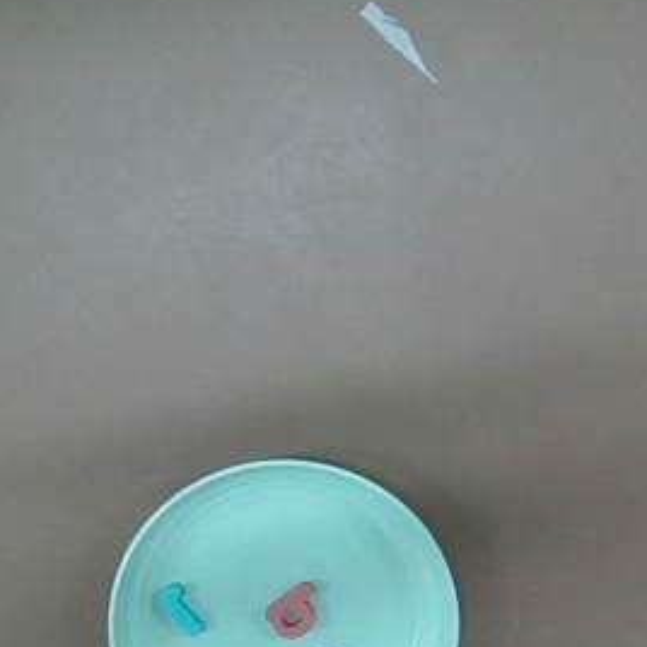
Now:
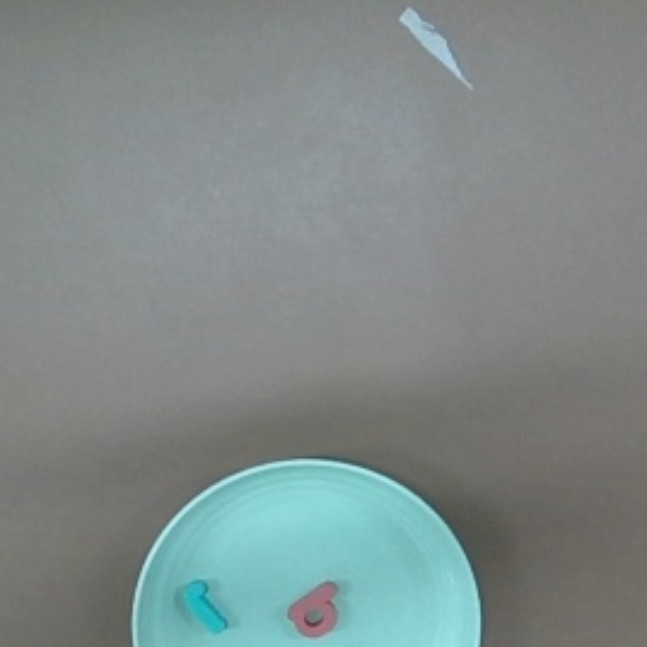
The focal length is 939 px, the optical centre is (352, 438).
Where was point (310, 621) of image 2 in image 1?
[288, 622]
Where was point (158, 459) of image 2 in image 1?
[131, 463]
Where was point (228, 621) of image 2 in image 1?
[205, 623]
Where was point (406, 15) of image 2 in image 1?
[368, 10]
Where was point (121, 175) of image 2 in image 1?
[86, 177]
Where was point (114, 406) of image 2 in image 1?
[85, 410]
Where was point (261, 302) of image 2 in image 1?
[230, 303]
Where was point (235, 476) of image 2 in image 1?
[207, 478]
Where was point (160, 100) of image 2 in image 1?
[123, 101]
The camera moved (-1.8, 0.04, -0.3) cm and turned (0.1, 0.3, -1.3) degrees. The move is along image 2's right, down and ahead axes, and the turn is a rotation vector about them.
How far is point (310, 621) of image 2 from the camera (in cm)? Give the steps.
Match in image 1: (288, 622)
Lens distortion: small
Corrected for the turn = (288, 622) rotated by (-0.1, -0.3, 1.3) degrees = (279, 622)
Disparity in x = 279 - 310 = -31 px
Pixels from centre = 279 - 352 = -73 px
Depth = (focal length × move right - pixels from centre × move ahead) / disparity = (939 × (-1.8) - (-73) × (-0.3)) / (-31) = (-1690.2 - 21.9) / (-31) = -1712.1 / (-31) = 55.2 cm
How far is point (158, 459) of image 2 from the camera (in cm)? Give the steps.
Match in image 1: (131, 463)
Lens distortion: small
Corrected for the turn = (131, 463) rotated by (-0.1, -0.3, 1.3) degrees = (125, 460)
Disparity in x = 125 - 158 = -33 px
Pixels from centre = 125 - 352 = -227 px
Depth = (focal length × move right - pixels from centre × move ahead) / disparity = (939 × (-1.8) - (-227) × (-0.3)) / (-33) = (-1690.2 - 68.1) / (-33) = -1758.3 / (-33) = 53.3 cm
